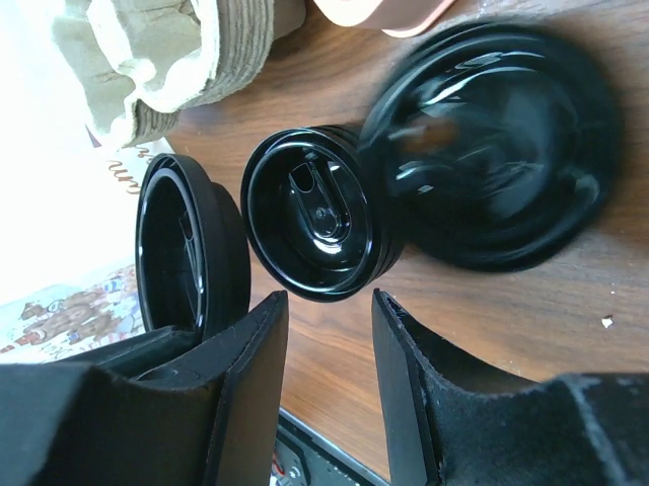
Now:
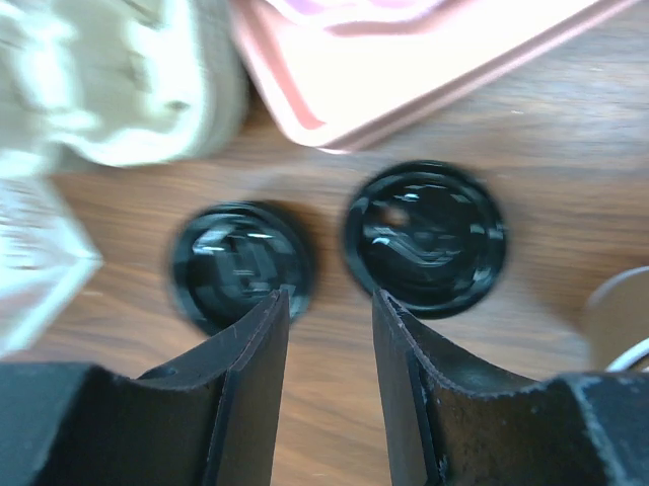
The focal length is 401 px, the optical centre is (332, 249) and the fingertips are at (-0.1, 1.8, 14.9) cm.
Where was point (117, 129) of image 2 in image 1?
[168, 69]
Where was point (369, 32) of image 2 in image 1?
out of view
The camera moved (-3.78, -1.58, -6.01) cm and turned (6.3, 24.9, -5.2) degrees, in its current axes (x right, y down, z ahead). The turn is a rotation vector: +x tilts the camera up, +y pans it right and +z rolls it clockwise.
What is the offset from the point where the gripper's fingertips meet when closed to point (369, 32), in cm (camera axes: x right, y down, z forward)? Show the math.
Same point in image 1: out of view, so can't triangulate
Depth by eye ~ 19.8 cm
Right of the camera = (x - centre x) * depth / focal length = (369 - 332) * 19.8 / 401 = 1.8 cm
Down from the camera = (y - centre y) * depth / focal length = (32 - 249) * 19.8 / 401 = -10.7 cm
From the fingertips = (right, down, depth) - fingertips = (1.8, -10.7, 19.8) - (-0.1, 1.8, 14.9) = (1.9, -12.5, 4.9) cm
Between the fingers? no
